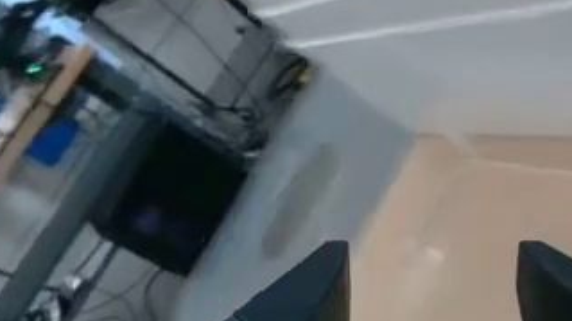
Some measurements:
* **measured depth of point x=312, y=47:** 10.5in
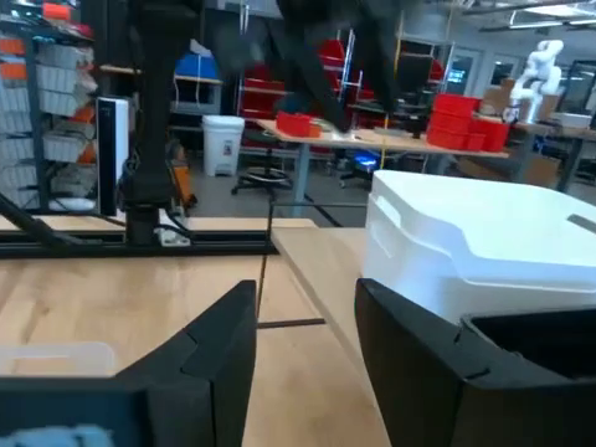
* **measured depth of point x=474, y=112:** 116.2in
